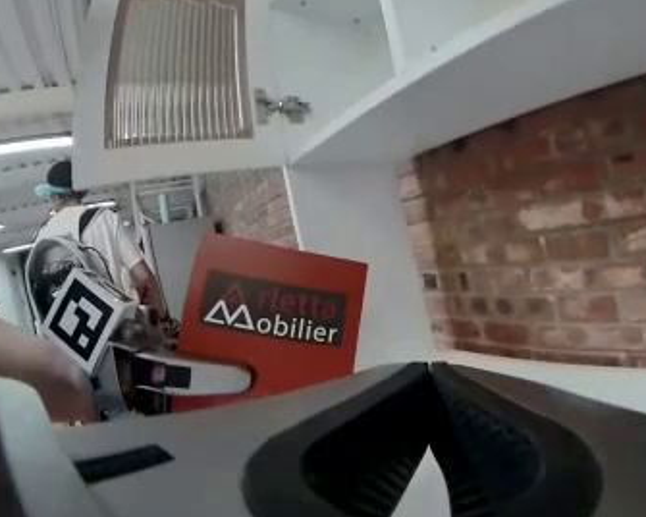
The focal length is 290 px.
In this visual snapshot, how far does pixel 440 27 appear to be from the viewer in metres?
0.258

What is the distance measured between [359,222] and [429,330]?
0.294 m

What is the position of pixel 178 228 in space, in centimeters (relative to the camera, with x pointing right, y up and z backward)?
(-115.6, 21.5, -238.1)

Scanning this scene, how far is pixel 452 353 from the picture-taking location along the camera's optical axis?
570 millimetres

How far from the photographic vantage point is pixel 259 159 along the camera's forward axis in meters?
0.452

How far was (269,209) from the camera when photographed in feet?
4.891

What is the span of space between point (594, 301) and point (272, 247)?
49.7 centimetres

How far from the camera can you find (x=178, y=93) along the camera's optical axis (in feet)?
1.319

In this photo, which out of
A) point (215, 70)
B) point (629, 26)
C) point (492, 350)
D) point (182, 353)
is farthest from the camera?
point (492, 350)

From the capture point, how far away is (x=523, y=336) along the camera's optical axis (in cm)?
48.3

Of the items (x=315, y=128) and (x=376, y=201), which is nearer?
(x=315, y=128)

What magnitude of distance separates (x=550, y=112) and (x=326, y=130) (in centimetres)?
35.9

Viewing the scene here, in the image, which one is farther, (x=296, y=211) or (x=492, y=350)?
(x=492, y=350)

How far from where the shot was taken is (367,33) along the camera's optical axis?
21.63 inches

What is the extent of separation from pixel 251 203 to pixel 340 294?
59.91 inches

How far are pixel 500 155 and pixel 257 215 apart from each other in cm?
140.9

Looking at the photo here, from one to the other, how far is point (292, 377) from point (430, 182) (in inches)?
19.32

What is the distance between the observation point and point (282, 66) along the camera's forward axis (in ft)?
1.531

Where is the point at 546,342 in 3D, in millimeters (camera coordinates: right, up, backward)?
(411, -177, -440)

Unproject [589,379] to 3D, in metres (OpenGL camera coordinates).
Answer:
(0.396, -0.211, -0.319)

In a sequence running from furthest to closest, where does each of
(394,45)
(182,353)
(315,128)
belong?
(315,128)
(182,353)
(394,45)

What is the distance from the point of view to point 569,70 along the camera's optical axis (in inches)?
7.34

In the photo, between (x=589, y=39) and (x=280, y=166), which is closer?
(x=589, y=39)
